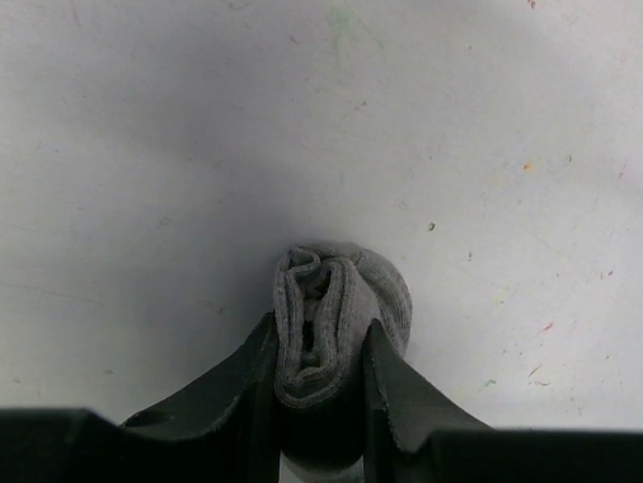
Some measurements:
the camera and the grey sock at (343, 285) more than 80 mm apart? Yep
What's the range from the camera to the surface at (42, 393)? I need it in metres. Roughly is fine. The distance between the lens and the surface at (42, 393) is 0.14 m.
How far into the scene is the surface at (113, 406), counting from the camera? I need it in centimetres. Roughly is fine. The depth of the surface at (113, 406) is 15 cm.
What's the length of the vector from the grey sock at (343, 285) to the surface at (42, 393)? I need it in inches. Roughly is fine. The distance from the grey sock at (343, 285) to the surface at (42, 393) is 3 in.
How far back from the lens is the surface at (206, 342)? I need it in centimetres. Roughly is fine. Seen from the camera, the surface at (206, 342) lies at a depth of 15 cm.
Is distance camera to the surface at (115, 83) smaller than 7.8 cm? Nope
